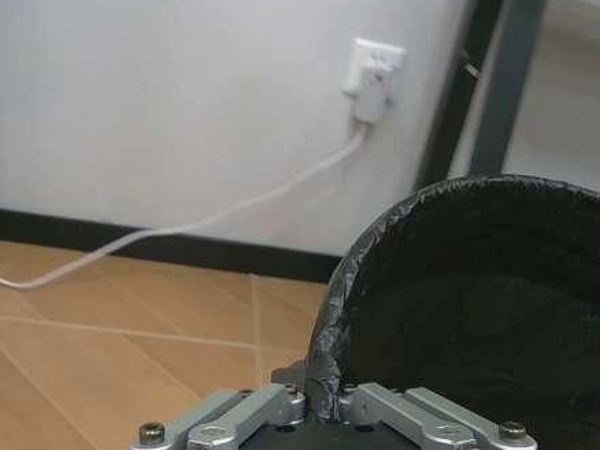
Operator: Which of point (386, 257) and point (302, 324) is the camera farther from?
Robot: Point (302, 324) is further.
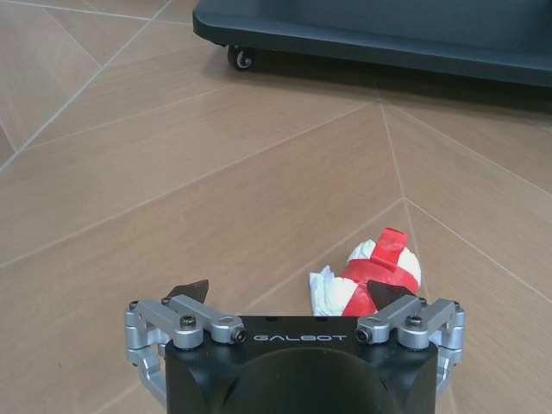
Operator: Which of point (365, 179) and point (329, 235) is the camera farther from?
Robot: Point (365, 179) is further.
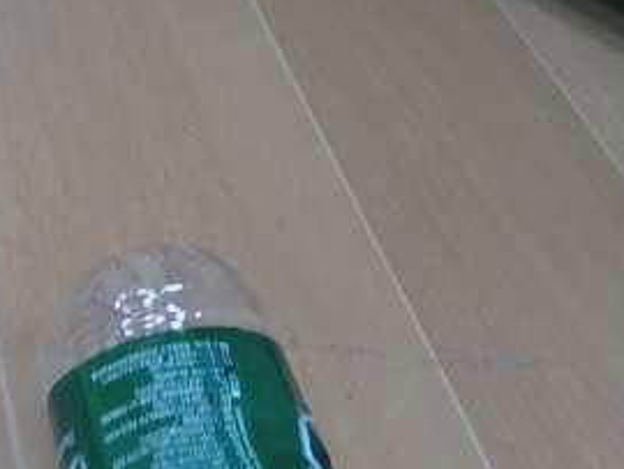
Operator: Which of point (213, 421) and point (507, 232) is the camera farther from?
Robot: Point (507, 232) is further.
